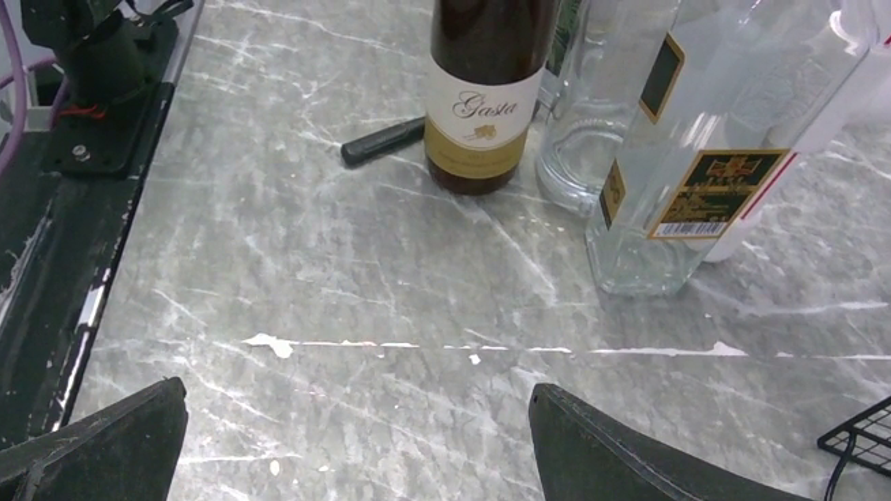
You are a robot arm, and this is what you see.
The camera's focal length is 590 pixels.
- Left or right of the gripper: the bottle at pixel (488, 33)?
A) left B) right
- B
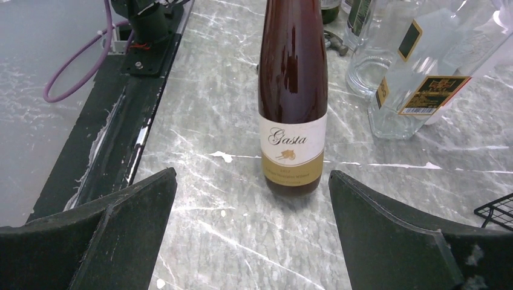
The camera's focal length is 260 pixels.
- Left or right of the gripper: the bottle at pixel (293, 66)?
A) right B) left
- A
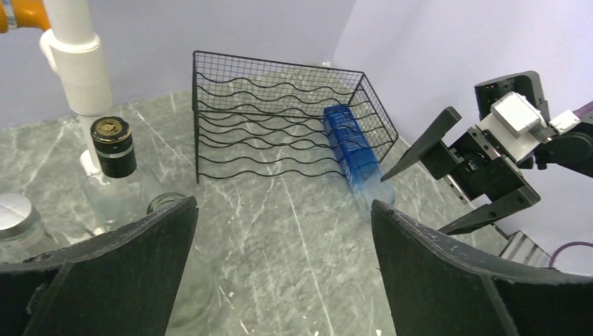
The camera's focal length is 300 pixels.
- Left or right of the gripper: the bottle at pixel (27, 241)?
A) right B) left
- B
